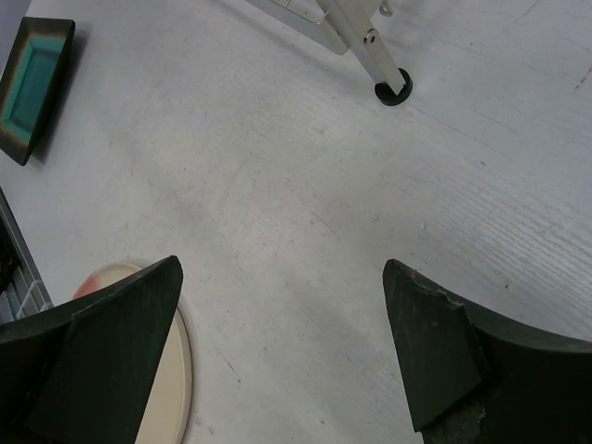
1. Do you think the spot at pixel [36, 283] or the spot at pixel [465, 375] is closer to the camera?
The spot at pixel [465, 375].
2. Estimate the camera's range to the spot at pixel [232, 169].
Around 12.3 inches.
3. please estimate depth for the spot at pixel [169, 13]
Around 15.9 inches.
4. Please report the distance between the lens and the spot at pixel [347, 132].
Around 10.1 inches.
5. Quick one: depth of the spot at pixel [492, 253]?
Around 7.7 inches.
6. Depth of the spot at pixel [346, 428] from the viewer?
Around 8.8 inches.
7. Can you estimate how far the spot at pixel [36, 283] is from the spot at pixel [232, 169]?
Around 14.0 inches.
